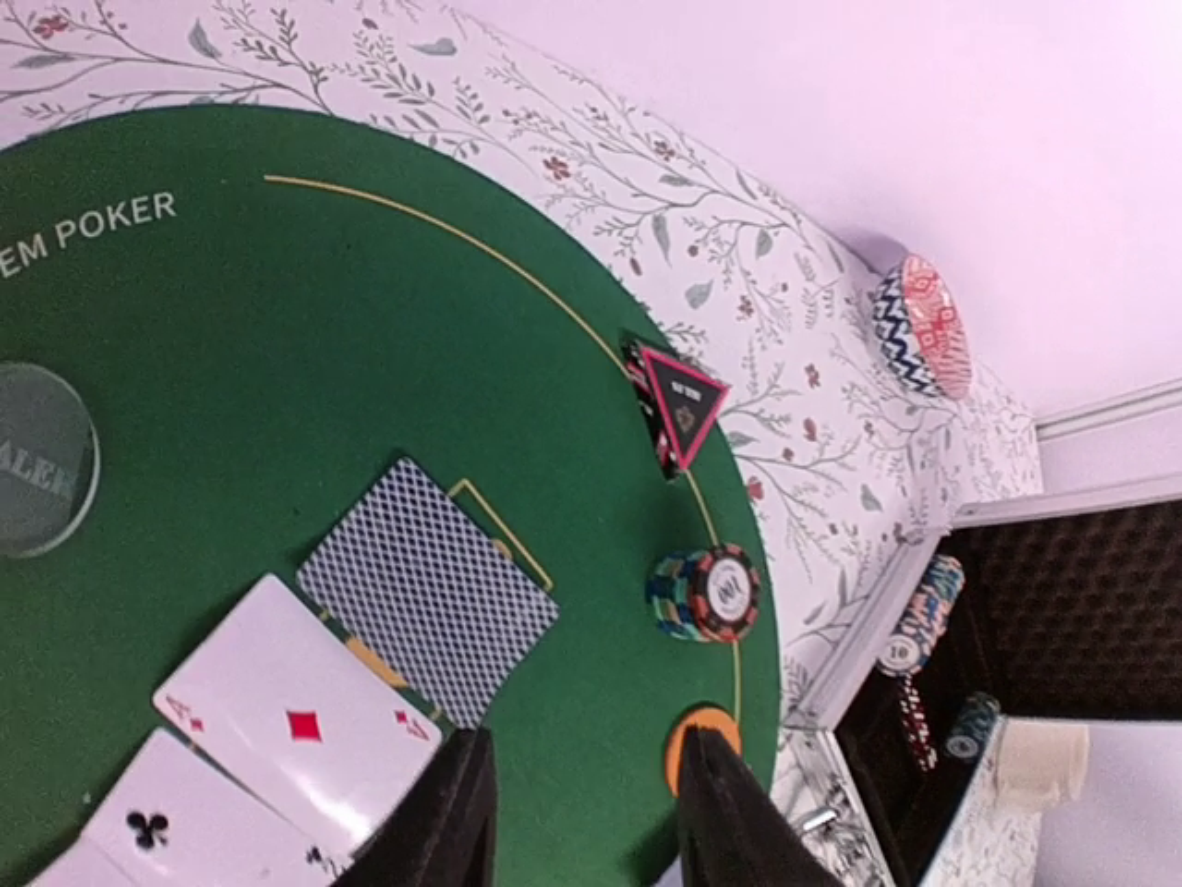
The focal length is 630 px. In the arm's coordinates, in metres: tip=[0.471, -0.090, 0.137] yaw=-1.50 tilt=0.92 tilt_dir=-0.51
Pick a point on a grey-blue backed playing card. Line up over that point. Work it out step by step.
Grey-blue backed playing card: pixel (412, 577)
Going straight down, the gripper lands at: (365, 674)
Gap right in the image ~ 0.018 m
Gap up in the image ~ 0.035 m
Image right, in the arm's axes = (cos(yaw), sin(yaw)) = (cos(-1.50), sin(-1.50)) = (0.071, -0.997)
Image up, in the arm's axes = (-sin(yaw), cos(yaw)) = (0.997, 0.071)
Move = gap right * image right + gap up * image up = 0.018 * (0.071, -0.997) + 0.035 * (0.997, 0.071) = (0.036, -0.015) m
Goal = tip + move = (0.471, -0.090) + (0.036, -0.015) = (0.507, -0.105) m
Length of the move = sqrt(0.036**2 + (-0.015)**2) = 0.039 m
Lined up before the move (within 0.02 m)? 0.039 >= 0.02, so no
